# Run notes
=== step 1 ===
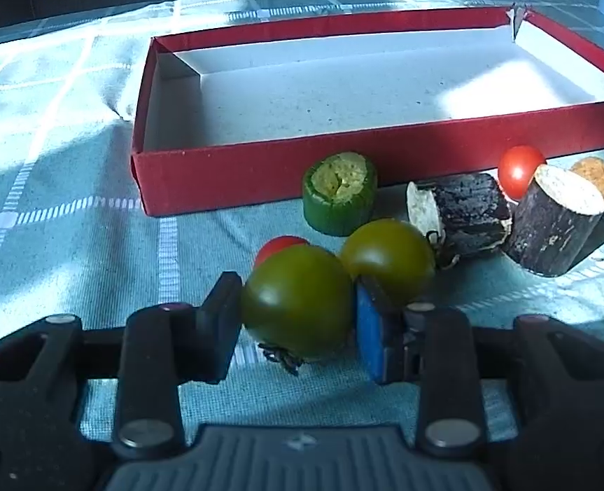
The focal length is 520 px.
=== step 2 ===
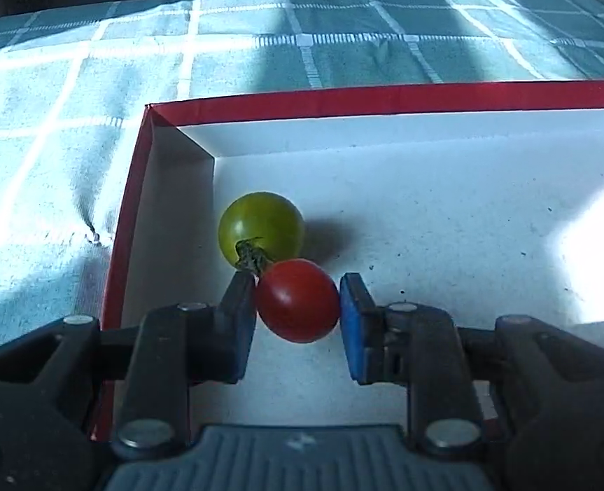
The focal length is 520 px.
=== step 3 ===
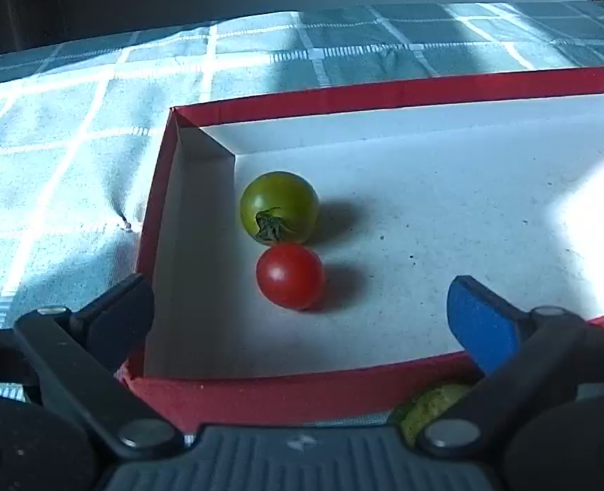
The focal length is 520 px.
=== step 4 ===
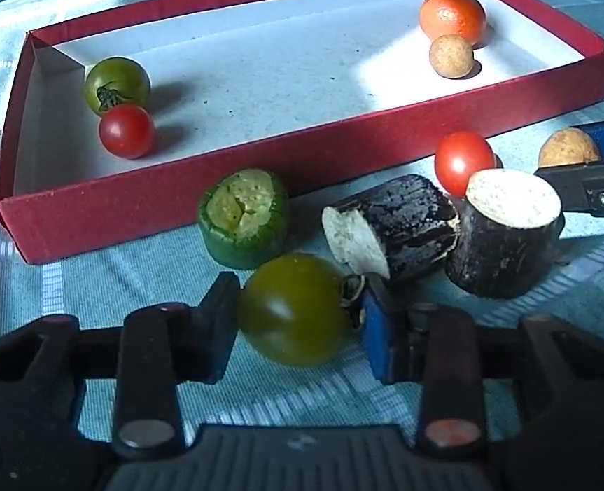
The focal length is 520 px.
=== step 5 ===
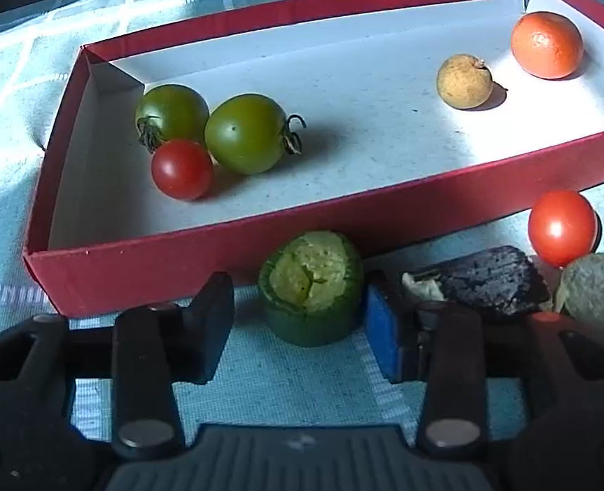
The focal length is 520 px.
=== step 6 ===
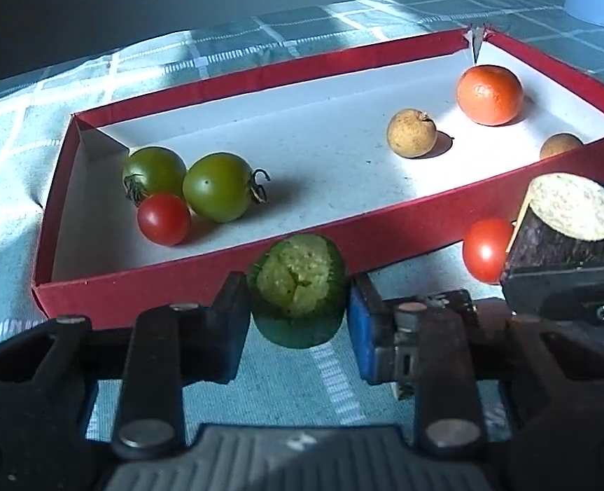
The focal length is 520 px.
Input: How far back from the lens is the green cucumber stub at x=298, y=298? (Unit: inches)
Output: 5.8
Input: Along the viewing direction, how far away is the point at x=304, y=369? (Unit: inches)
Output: 7.4
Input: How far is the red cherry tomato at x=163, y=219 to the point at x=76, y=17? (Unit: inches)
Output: 42.2
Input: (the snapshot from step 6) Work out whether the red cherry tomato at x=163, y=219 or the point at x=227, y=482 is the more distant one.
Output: red cherry tomato at x=163, y=219
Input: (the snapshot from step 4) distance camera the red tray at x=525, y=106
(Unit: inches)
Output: 9.1
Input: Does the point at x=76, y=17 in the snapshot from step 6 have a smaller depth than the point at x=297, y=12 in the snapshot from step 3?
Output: No.
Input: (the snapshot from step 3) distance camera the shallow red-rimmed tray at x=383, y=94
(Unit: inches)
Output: 11.6
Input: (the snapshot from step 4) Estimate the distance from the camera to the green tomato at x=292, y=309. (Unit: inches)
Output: 5.5
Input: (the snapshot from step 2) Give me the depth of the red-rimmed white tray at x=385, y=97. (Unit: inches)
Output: 10.7
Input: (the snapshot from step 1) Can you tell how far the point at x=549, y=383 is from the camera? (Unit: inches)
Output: 2.9
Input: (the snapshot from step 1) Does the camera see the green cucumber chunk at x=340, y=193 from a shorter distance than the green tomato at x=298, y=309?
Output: No.
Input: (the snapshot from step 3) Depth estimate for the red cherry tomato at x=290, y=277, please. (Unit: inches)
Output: 7.7
